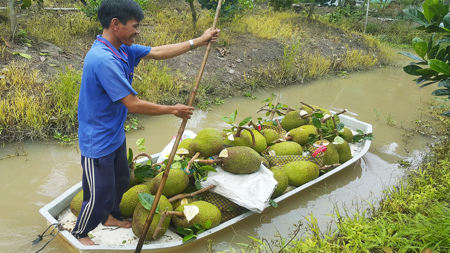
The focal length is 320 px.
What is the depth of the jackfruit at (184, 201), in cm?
248.2
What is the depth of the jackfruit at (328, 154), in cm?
340.2
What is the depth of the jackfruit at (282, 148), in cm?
326.0
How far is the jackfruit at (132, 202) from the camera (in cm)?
245.1
